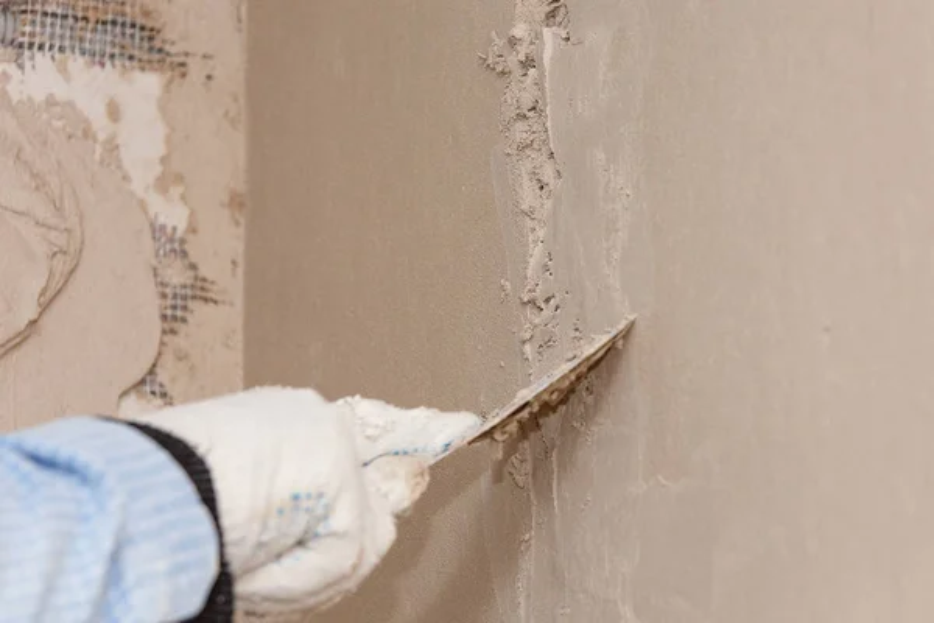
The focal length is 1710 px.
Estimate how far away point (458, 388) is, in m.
1.198
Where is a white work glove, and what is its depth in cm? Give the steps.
Pixel: (310, 485)
Opposite edges: (220, 503), (475, 429)
Span in pixels = √((475 - 220)² + (503 - 429)²) = 266 px
Physical span ≈ 13.4 cm
Depth = focal length × physical span / span in pixels = 1710 × 13.4 / 266 = 86.1 cm
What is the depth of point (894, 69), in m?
0.811
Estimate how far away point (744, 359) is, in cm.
90.0
